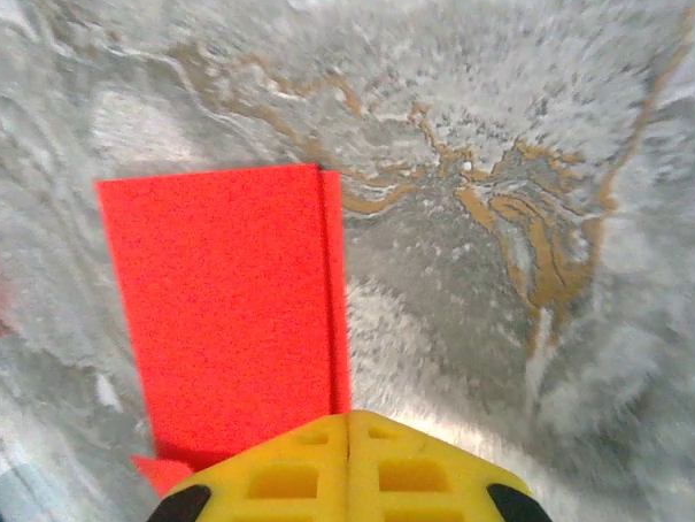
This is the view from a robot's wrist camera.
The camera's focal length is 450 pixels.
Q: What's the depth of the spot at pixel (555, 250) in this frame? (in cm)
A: 7.9 centimetres
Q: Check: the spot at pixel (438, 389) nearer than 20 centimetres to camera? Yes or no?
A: yes
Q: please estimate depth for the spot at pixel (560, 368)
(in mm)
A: 83 millimetres
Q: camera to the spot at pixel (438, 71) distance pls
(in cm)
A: 8.5 centimetres
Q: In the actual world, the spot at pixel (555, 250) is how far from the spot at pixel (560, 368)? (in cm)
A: 2.2 centimetres
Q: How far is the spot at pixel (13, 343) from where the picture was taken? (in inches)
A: 10.5 inches
